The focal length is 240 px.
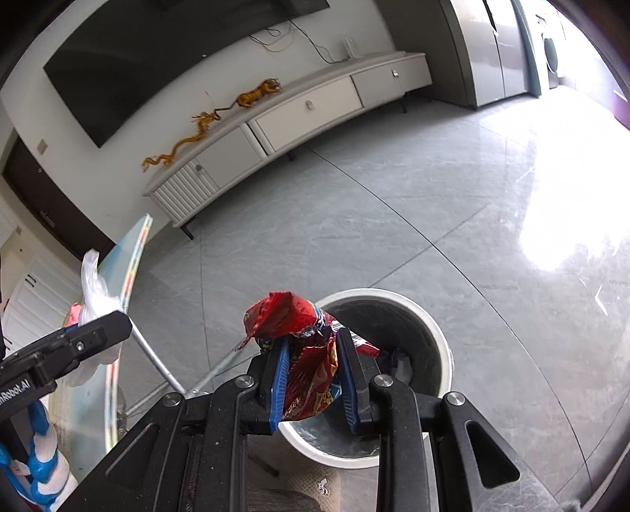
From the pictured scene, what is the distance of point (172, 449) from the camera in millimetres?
46

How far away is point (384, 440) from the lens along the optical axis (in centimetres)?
5.6

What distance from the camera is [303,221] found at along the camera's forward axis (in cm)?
93.3

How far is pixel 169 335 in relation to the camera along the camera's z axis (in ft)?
2.92

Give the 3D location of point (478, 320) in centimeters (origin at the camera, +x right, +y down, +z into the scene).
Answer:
(40.1, 11.0, 47.3)

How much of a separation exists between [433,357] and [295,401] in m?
0.24

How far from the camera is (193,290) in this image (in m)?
0.99

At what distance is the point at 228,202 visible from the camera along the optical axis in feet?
4.32

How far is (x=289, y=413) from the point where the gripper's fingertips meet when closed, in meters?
0.04

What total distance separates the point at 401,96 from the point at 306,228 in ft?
3.49

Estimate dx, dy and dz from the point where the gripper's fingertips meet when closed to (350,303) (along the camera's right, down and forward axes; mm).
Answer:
(58, 7, 228)

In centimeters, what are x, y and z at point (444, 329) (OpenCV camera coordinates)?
(31.6, 13.1, 50.2)

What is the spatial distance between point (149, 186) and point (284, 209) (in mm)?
752

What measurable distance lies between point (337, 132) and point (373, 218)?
0.85m

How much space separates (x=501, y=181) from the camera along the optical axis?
0.64 metres

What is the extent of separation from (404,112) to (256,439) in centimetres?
174.3

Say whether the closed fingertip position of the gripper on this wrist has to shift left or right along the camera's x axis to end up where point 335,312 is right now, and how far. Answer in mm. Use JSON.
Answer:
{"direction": "right", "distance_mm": 36}

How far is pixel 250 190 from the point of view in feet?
4.22

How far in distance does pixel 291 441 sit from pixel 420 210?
0.74 m

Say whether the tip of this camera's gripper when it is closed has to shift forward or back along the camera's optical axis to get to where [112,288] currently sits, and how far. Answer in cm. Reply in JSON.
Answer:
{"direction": "forward", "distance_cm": 16.8}

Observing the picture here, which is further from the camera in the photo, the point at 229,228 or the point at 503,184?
the point at 229,228

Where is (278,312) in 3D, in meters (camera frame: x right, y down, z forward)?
(-0.013, 0.015, 0.096)

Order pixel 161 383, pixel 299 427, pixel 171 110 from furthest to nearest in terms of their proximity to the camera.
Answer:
1. pixel 171 110
2. pixel 161 383
3. pixel 299 427

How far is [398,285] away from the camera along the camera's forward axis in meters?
0.62

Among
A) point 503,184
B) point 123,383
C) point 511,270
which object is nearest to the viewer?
point 511,270

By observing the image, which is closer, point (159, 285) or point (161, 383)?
point (161, 383)

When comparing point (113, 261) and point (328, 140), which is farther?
point (328, 140)
